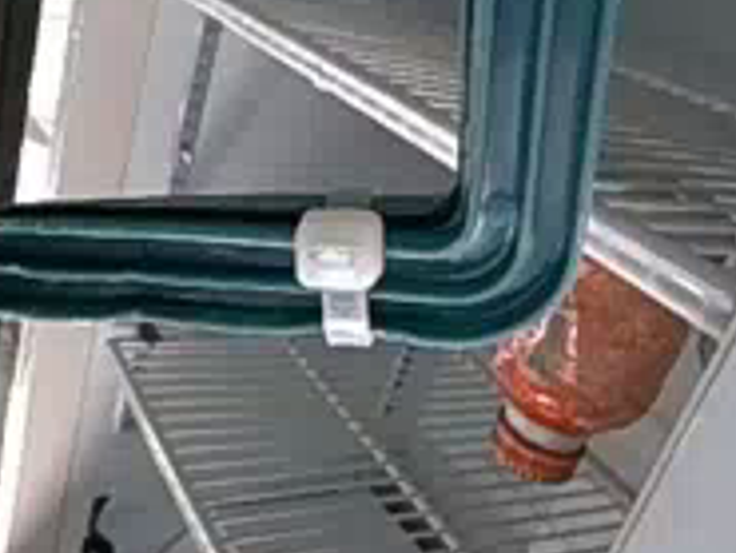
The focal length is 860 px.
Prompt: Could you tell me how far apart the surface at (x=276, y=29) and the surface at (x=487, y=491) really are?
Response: about 0.387 metres

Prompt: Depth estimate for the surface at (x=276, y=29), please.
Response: about 0.408 metres

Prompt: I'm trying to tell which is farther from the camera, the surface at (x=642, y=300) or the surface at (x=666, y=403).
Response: the surface at (x=666, y=403)

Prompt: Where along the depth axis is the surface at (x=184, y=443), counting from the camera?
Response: about 0.610 metres

